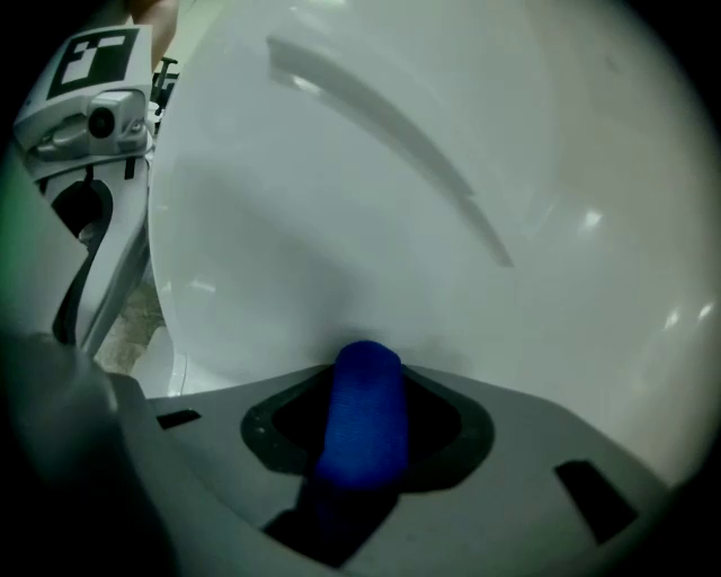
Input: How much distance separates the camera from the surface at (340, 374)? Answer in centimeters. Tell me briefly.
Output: Depth: 8.4 centimeters.
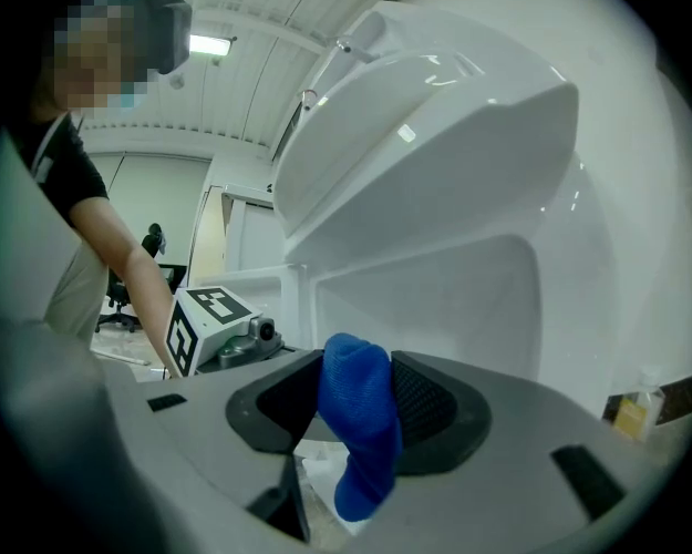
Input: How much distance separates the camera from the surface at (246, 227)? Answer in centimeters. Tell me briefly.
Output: Depth: 63.0 centimeters.
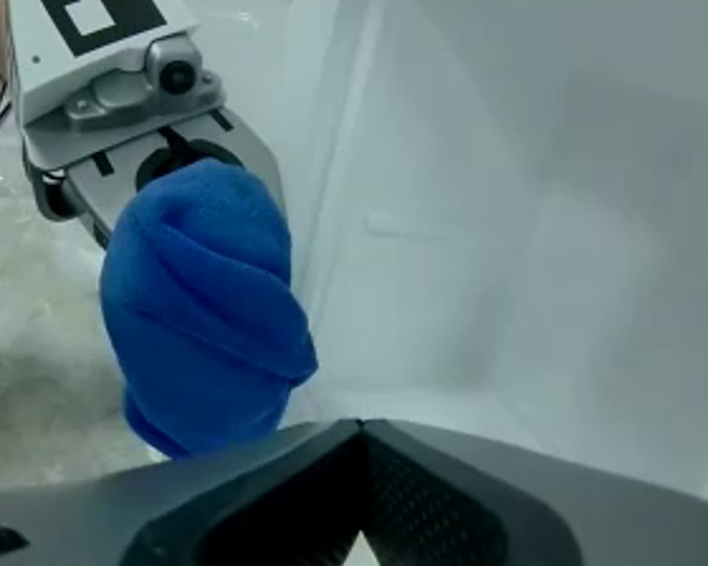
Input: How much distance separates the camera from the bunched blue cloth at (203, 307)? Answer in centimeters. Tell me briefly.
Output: Depth: 11.8 centimeters.
